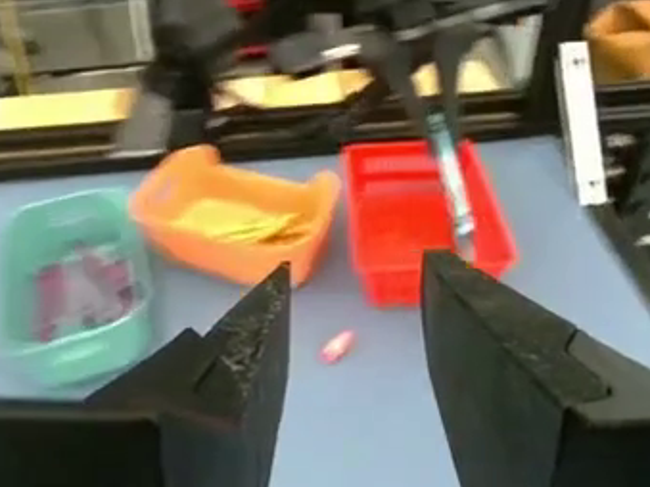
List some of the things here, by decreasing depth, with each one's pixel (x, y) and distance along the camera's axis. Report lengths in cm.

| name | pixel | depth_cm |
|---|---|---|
| red plastic basket | [395, 194] | 56.8 |
| orange plastic basket | [188, 175] | 56.5 |
| yellow item | [215, 219] | 56.2 |
| small pink object | [50, 282] | 51.0 |
| small pink object | [340, 344] | 44.3 |

